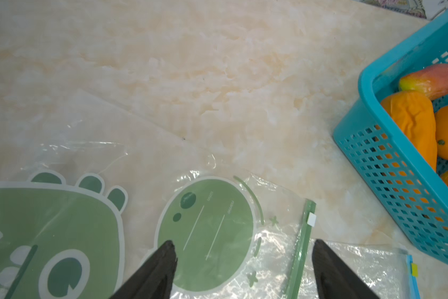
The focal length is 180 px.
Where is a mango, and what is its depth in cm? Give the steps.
Pixel: (441, 78)
Opposite edges: (427, 67), (439, 97)
Apparent span = √((439 − 427)² + (97 − 67)²) = 32 px
True span ≈ 5.0 cm
Depth = focal length × true span / apparent span = 180 × 5.0 / 32 = 28.1 cm
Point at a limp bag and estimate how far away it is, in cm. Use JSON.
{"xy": [112, 188], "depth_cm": 19.7}
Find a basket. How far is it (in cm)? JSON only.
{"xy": [427, 225], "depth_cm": 20.1}
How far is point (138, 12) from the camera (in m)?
0.268
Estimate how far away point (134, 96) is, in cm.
23.1
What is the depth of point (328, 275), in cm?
7.9
